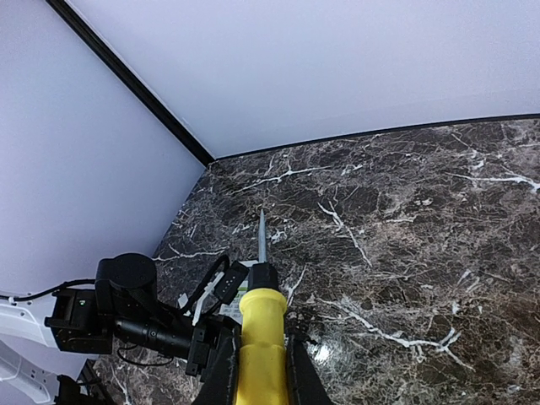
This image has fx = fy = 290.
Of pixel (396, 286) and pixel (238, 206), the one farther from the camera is pixel (238, 206).
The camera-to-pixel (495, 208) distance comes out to 298 mm.
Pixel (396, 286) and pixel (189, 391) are 362 mm apart.
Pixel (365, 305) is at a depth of 340 mm.
